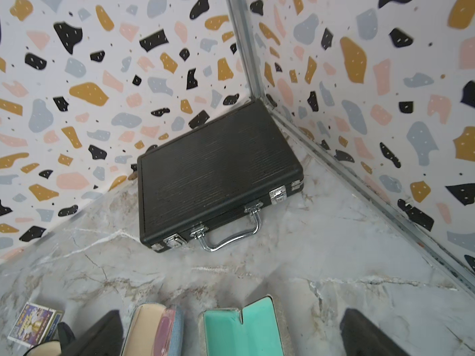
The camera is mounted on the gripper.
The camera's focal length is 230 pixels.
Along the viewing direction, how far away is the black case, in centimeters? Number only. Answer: 40.9
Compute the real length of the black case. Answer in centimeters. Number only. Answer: 28.9
